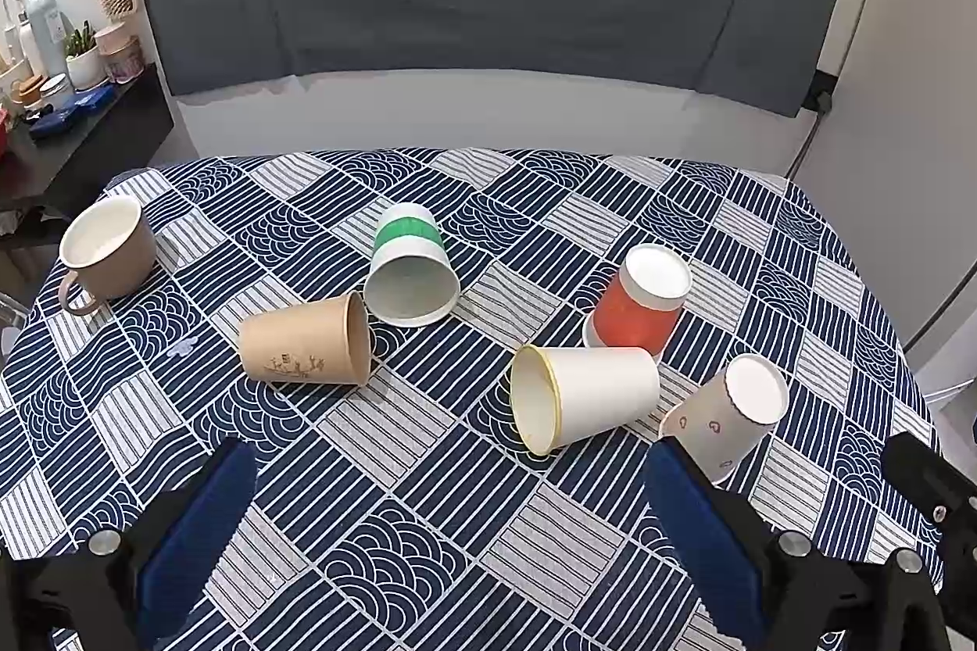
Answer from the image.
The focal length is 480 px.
> Before I do anything, I need to know how wide the brown paper cup at (307,343) is.
[1] 5.4 centimetres [2] 8.4 centimetres [3] 13.0 centimetres [4] 3.5 centimetres
[1] 5.4 centimetres
> Tell me the distance from the viewpoint to the brown paper cup at (307,343).
[1] 143.6 centimetres [2] 66.7 centimetres [3] 31.0 centimetres
[3] 31.0 centimetres
> Tell me the distance between the brown paper cup at (307,343) and the tan mug at (125,259).
[1] 21.8 centimetres [2] 30.5 centimetres [3] 42.8 centimetres [4] 60.0 centimetres
[1] 21.8 centimetres
